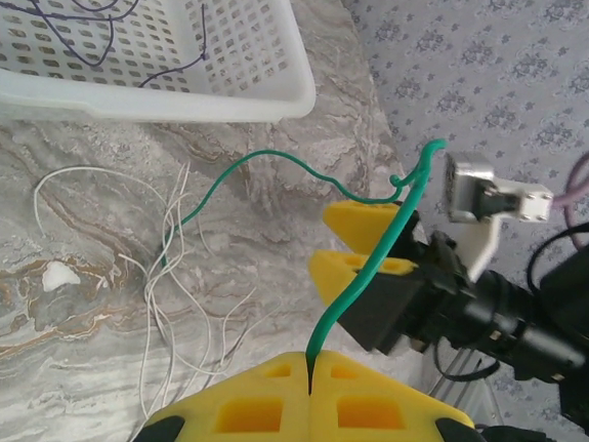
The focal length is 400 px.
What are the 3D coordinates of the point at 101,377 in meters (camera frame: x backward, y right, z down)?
(-0.255, -0.123, 0.100)

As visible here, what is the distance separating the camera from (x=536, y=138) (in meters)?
0.638

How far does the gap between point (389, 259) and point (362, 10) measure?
687mm

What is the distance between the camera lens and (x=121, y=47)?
1.069ft

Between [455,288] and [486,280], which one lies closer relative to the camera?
[455,288]

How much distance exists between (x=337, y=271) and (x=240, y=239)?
0.512 ft

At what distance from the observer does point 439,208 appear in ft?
2.450

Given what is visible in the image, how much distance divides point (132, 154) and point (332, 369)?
0.926 feet

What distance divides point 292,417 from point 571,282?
0.250m

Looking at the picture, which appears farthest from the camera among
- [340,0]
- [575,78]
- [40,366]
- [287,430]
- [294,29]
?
[340,0]

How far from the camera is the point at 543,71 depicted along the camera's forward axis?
0.617 meters

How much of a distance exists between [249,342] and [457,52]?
61.2 centimetres

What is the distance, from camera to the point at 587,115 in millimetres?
593

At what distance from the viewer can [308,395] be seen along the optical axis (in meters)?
0.071

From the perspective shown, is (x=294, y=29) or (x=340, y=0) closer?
(x=294, y=29)

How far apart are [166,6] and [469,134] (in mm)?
536

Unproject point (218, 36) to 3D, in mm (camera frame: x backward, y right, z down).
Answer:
(-366, -69, -167)

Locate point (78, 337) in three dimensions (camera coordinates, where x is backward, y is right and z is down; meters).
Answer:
(-0.252, -0.135, 0.073)

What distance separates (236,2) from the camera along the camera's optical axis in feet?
1.170

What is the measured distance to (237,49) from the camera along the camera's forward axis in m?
0.360

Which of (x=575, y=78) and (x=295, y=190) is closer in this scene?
(x=295, y=190)

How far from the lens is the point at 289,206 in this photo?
0.442m

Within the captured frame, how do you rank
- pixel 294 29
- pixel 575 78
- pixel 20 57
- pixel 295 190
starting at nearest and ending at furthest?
1. pixel 20 57
2. pixel 294 29
3. pixel 295 190
4. pixel 575 78
